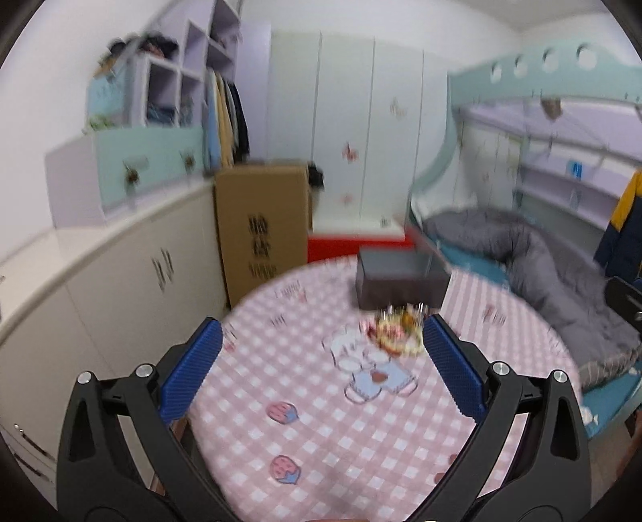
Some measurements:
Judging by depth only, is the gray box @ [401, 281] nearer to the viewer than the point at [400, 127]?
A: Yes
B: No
A
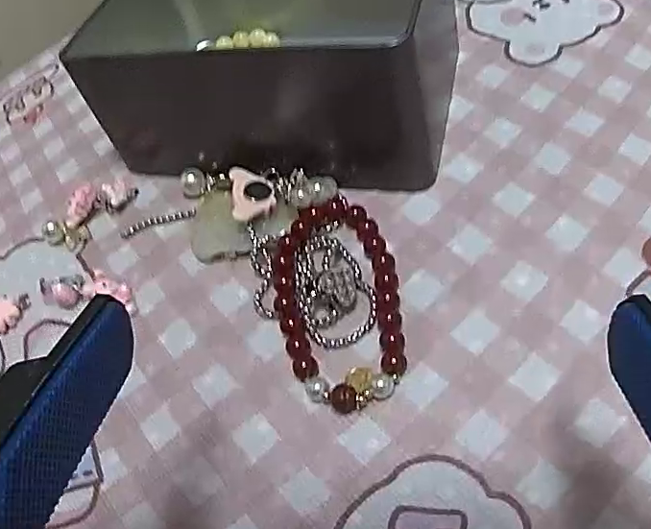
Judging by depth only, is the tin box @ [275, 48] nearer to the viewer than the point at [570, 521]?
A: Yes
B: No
B
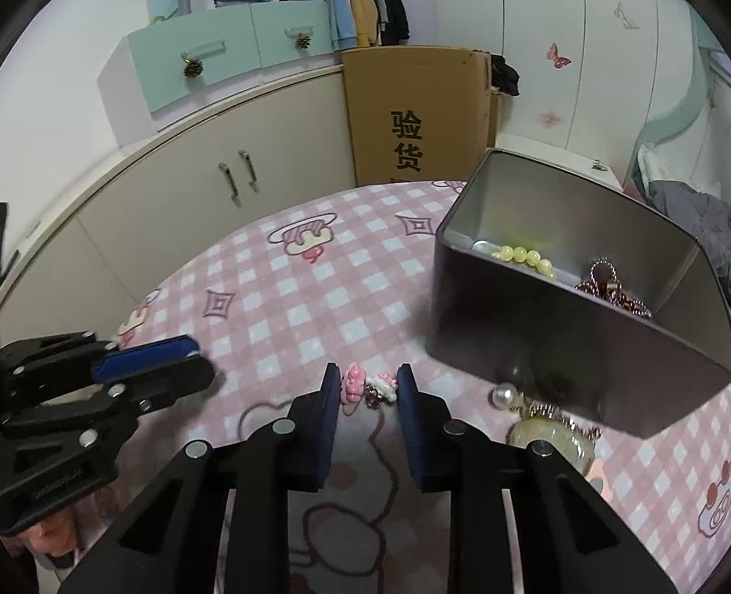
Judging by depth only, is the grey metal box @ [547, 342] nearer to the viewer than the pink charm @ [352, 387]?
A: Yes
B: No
A
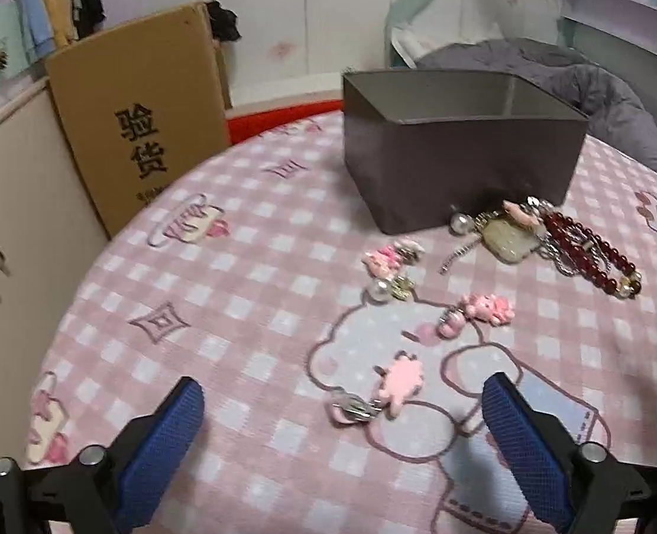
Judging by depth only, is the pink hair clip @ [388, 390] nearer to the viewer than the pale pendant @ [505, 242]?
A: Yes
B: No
A
